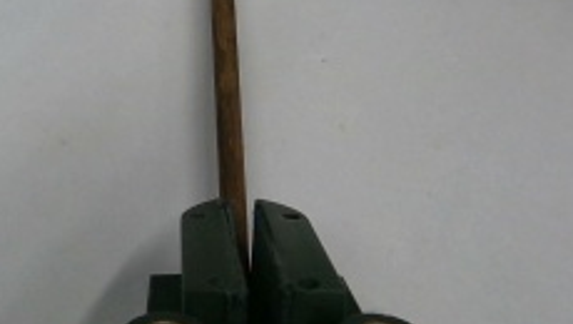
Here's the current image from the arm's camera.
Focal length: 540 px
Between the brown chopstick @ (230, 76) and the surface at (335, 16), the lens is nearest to the brown chopstick @ (230, 76).
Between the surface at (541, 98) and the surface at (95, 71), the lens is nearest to the surface at (95, 71).
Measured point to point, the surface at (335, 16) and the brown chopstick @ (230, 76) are 4.1 centimeters apart.
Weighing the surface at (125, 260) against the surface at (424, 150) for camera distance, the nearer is the surface at (125, 260).
